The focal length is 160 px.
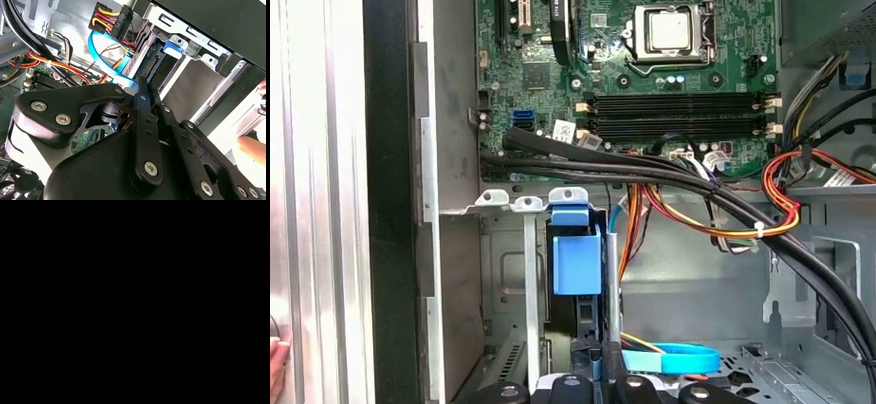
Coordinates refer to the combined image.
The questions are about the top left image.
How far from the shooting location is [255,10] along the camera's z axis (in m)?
0.119

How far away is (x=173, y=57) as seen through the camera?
0.512 ft

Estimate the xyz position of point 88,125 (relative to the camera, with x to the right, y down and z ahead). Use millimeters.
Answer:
(-29, 17, 107)

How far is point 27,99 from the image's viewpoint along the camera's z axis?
72 mm

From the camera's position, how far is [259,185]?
350 millimetres

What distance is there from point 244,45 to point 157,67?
0.073m

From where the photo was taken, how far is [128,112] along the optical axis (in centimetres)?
10.9

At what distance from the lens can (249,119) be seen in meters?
0.392

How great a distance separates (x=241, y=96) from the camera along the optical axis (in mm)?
155

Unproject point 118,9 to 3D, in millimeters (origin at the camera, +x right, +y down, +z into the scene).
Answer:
(-23, -147, 267)

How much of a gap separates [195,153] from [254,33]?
10.9cm

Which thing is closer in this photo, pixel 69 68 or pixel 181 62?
pixel 181 62

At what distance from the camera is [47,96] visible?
7.9 cm

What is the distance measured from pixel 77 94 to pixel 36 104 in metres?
0.022

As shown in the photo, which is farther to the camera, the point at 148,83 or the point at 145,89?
the point at 148,83

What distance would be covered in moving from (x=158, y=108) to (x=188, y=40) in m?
0.069

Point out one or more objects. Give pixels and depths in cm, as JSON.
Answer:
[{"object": "disk", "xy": [149, 63], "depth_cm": 16.3}]

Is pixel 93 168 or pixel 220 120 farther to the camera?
pixel 220 120
